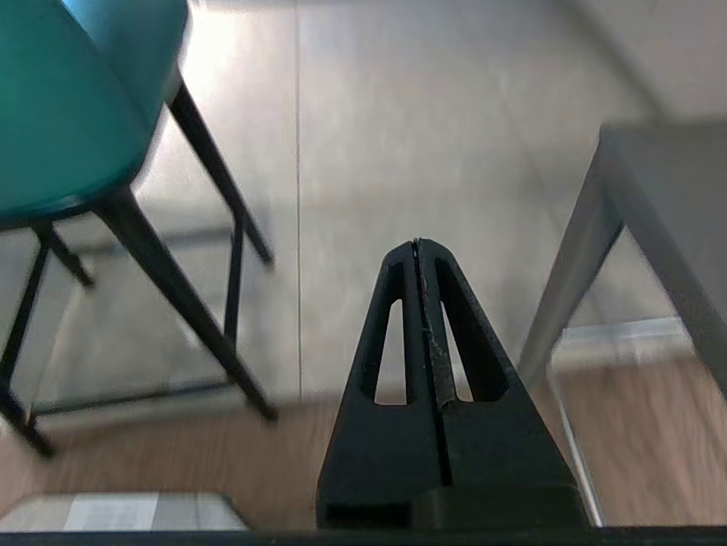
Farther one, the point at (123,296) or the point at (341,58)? The point at (341,58)
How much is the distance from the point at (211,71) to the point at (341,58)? 0.44m
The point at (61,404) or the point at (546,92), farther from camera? The point at (546,92)
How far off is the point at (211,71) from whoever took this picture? 1.65m
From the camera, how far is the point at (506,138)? 1.33m
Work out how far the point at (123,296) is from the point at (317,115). 0.75m
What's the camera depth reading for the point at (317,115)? 1.45m
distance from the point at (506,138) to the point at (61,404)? 1.19m
